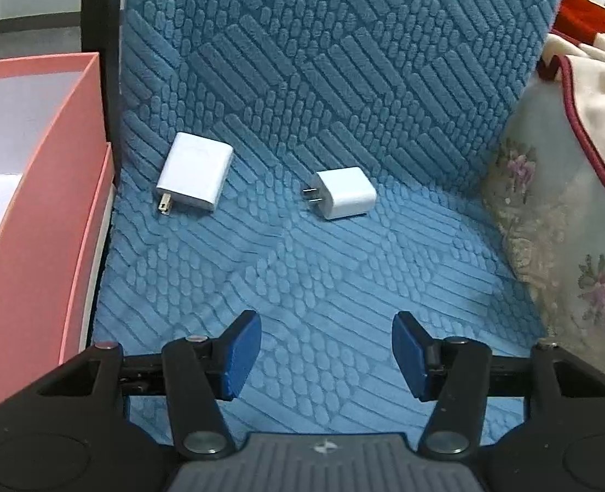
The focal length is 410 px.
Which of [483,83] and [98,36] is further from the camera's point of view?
[483,83]

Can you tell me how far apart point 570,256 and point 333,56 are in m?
0.26

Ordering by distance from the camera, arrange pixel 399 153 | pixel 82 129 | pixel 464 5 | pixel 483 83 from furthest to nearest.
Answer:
pixel 399 153 > pixel 483 83 > pixel 464 5 > pixel 82 129

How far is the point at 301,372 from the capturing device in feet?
0.84

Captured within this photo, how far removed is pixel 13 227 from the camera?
0.15 m

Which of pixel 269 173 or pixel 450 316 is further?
pixel 269 173

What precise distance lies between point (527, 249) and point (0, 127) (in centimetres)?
48.3

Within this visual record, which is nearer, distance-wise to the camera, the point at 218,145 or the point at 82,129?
the point at 82,129

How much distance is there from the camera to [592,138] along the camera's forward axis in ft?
0.94

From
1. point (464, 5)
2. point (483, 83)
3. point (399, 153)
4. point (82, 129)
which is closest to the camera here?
point (82, 129)

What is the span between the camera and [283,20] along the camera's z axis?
276 millimetres

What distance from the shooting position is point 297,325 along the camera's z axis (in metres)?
0.28

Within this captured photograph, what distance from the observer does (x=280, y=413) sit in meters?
0.23

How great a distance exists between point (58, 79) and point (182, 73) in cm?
9.8

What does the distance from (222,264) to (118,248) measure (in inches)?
3.16

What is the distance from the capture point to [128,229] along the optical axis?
0.30m

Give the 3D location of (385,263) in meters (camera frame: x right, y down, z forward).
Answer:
(0.067, 0.014, 0.337)

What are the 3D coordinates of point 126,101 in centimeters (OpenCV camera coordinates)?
(-13.7, -11.1, 28.9)

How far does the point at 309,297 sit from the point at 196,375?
0.693ft

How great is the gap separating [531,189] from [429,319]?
169 millimetres

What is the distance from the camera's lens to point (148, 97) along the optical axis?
0.29 metres

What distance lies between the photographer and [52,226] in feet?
0.64

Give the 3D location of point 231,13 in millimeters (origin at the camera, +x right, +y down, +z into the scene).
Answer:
(-53, -167, 265)
